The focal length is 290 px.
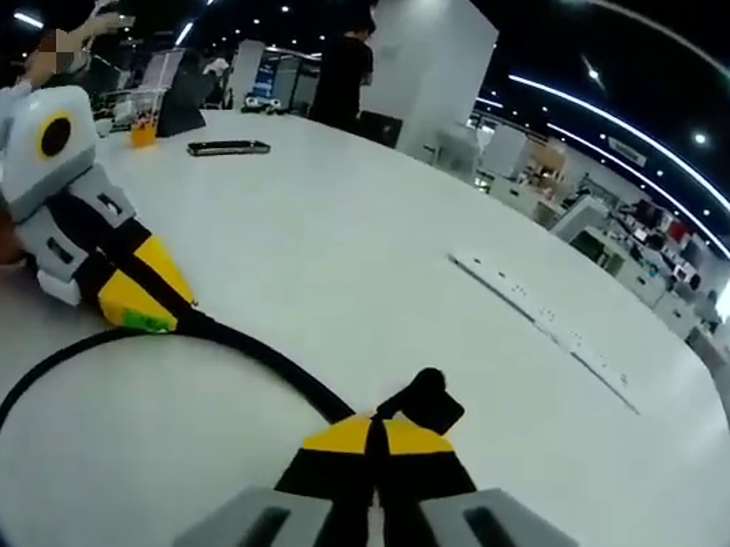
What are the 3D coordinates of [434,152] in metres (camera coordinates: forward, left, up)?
(2.416, -0.628, 1.101)

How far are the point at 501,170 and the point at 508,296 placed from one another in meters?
2.047

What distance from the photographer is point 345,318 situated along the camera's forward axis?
194 mm

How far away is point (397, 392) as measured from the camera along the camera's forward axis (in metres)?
0.152

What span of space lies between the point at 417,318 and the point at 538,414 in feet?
0.387

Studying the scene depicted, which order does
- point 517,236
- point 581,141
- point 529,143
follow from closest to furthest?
point 517,236 → point 529,143 → point 581,141

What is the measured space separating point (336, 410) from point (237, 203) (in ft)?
0.856

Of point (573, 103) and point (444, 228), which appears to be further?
point (573, 103)

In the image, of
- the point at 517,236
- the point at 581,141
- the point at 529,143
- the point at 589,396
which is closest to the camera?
the point at 589,396

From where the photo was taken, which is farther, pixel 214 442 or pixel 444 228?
pixel 444 228

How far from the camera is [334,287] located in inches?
8.64

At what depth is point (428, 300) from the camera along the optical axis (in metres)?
0.240

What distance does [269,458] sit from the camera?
0.101 metres

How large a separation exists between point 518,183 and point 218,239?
7.381 feet

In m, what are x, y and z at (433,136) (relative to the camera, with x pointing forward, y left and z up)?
(2.677, -0.694, 1.414)

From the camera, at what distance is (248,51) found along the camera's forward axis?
424.9 centimetres

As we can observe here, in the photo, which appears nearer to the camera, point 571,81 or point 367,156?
point 367,156

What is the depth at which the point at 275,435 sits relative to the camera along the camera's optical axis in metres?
0.112

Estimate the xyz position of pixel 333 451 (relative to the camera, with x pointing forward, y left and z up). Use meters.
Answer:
(0.076, 0.010, -0.055)

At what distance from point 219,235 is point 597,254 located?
317.7 cm

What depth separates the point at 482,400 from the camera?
0.160 m

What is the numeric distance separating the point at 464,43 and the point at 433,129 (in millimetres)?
1084

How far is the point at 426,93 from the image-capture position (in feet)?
7.608
